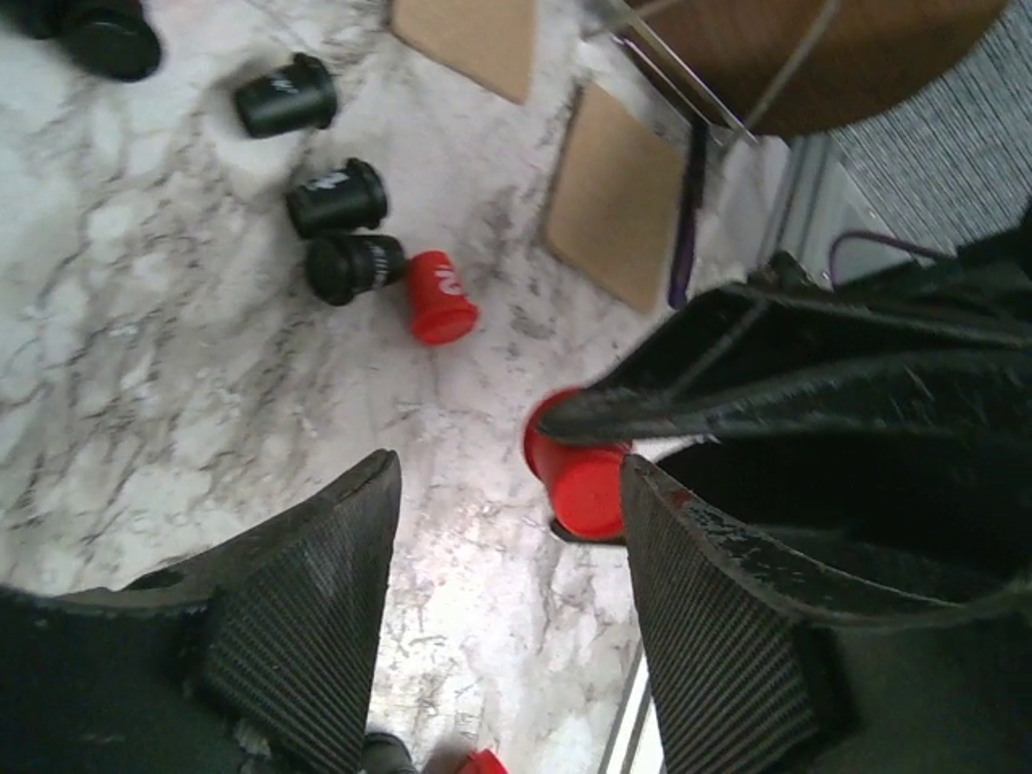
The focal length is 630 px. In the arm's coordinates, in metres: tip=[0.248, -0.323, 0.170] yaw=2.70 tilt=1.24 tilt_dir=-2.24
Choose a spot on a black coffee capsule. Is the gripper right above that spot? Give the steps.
Black coffee capsule: pixel (292, 97)
Going straight down, the gripper lands at: (292, 518)
Error right in the image ≈ -0.028 m
Error up in the image ≈ 0.193 m
Image right, in the arm's axes = (cos(yaw), sin(yaw)) = (cos(2.70), sin(2.70)) = (-0.904, 0.427)
Image up, in the arm's axes = (-sin(yaw), cos(yaw)) = (-0.427, -0.904)
Move = error right * image right + error up * image up = -0.028 * (-0.904, 0.427) + 0.193 * (-0.427, -0.904) = (-0.057, -0.186) m
Goal = tip + move = (0.248, -0.323) + (-0.057, -0.186) = (0.191, -0.509) m
Length of the move = sqrt((-0.057)^2 + (-0.186)^2) = 0.195 m
Lined up (within 0.02 m)? 0.195 >= 0.02, so no
